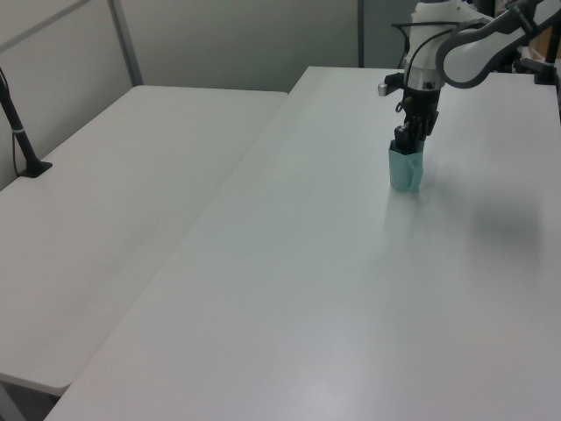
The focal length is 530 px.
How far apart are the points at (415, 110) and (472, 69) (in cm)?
20.4
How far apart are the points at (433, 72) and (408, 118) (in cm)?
12.2
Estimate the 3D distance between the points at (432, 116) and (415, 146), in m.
0.08
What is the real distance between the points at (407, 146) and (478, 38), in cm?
30.9
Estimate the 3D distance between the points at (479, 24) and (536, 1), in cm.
13.5
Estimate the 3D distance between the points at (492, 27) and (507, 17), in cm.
2.8
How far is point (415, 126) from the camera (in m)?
1.18
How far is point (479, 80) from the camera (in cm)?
97.1
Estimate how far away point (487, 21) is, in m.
1.02
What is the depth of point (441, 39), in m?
1.04
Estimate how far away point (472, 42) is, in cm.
93.9
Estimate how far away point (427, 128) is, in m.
1.21
